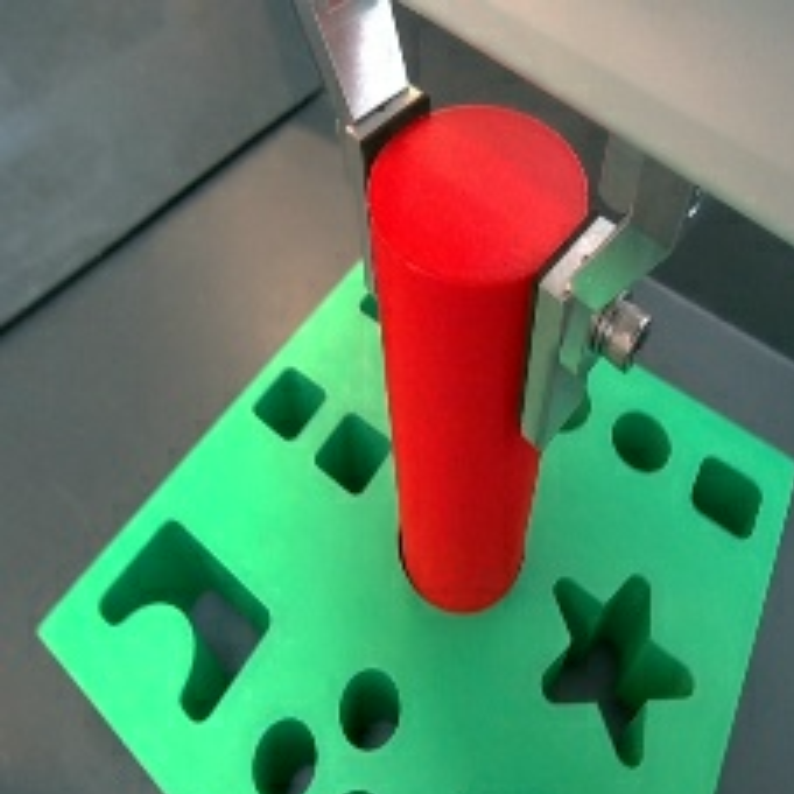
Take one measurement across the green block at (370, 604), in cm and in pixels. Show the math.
Actual size: about 23.8 cm
Edge pixels: (134, 521), (728, 731)
Size in pixels = sqrt((728 - 134)^2 + (731 - 521)^2) = 630 px
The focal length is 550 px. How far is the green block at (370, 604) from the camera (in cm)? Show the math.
Distance from the camera = focal length * actual size / size in pixels = 550 * 23.8 / 630 = 20.8 cm
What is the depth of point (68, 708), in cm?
24.0
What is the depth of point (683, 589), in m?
0.215
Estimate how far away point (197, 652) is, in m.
0.206
